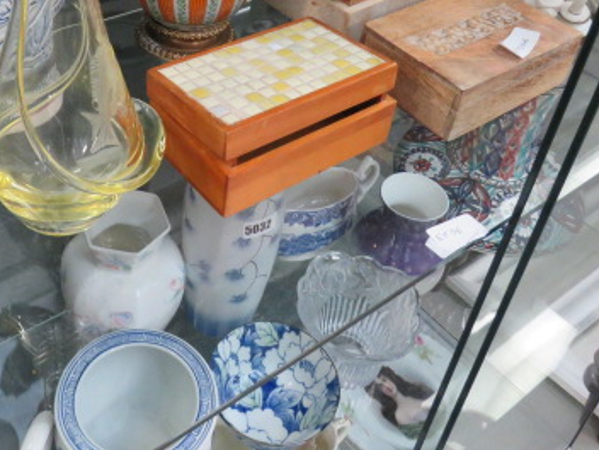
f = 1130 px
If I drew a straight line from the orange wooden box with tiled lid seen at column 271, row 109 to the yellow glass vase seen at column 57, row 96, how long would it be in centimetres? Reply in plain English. Somewhere around 11.6 cm.
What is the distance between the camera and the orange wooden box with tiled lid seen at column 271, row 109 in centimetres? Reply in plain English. Approximately 61.2 cm.
